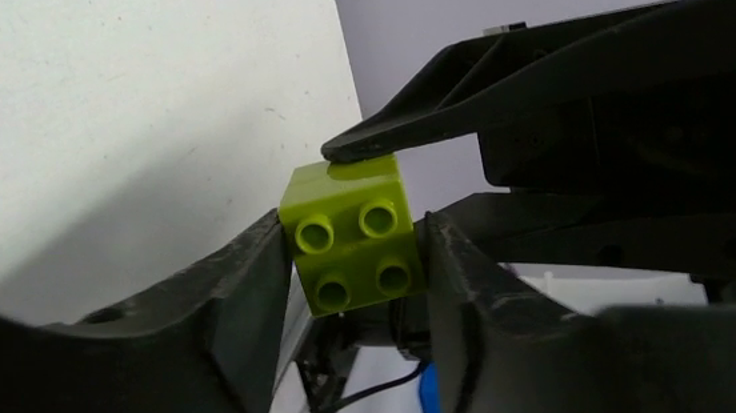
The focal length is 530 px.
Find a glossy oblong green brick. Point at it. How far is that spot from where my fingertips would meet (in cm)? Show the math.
Where the fingertips would meet: at (357, 222), depth ≈ 14.9 cm
Glossy oblong green brick: at (347, 221), depth ≈ 13.1 cm
Ahead = object depth − fingertip depth = 13.1 − 14.9 = -1.8 cm
Right of the fingertips ≈ -0.2 cm
Down from the fingertips ≈ -0.2 cm
Total distance = √(ahead² + right² + down²) = √((-1.8)² + (-0.2)² + (-0.2)²) = 1.8 cm
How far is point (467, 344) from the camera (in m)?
0.079
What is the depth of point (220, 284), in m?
0.089
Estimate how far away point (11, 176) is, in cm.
22.4
